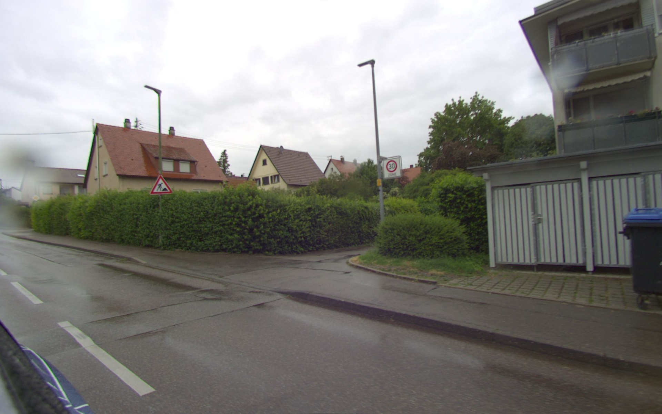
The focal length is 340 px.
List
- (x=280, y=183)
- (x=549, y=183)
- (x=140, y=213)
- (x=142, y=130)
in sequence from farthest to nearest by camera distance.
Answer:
(x=280, y=183)
(x=142, y=130)
(x=140, y=213)
(x=549, y=183)

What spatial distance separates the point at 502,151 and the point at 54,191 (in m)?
63.6

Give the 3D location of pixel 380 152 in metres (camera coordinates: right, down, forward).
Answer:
(1.73, -1.64, 10.88)

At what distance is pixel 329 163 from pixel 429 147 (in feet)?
72.8

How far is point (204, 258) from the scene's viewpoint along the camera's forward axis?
12.4 meters

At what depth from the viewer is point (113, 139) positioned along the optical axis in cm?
3183

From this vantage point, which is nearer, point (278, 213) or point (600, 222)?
point (600, 222)

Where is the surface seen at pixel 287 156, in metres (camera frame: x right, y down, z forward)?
(-5.59, -6.82, 49.32)

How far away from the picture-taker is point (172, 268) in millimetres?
12904

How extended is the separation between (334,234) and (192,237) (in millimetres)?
6445

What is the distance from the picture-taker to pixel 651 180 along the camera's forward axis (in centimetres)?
600

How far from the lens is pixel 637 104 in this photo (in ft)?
41.4

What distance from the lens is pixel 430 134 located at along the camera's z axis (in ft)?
131

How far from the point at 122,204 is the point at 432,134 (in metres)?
33.4

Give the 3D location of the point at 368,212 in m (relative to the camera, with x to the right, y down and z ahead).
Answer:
(2.30, 0.35, 18.43)

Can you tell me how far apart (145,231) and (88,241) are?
868 cm

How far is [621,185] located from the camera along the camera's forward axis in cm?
624

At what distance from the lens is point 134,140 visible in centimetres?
3333

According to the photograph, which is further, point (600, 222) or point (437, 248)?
point (437, 248)

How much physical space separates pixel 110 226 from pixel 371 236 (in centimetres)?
1308

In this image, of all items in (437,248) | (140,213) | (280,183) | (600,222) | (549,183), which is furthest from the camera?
(280,183)

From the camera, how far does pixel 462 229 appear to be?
28.9 feet

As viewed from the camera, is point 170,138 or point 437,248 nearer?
point 437,248
